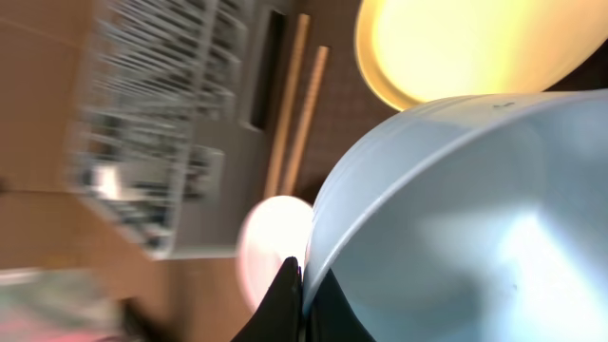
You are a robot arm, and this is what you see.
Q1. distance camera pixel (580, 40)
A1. 188 millimetres

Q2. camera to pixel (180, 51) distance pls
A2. 553 millimetres

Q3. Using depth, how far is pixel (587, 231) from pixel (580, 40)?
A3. 142 millimetres

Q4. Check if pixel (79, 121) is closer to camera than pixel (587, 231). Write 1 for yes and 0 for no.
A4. 0

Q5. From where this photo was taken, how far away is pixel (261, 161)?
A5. 383 millimetres

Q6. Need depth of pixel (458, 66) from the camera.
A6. 239 millimetres

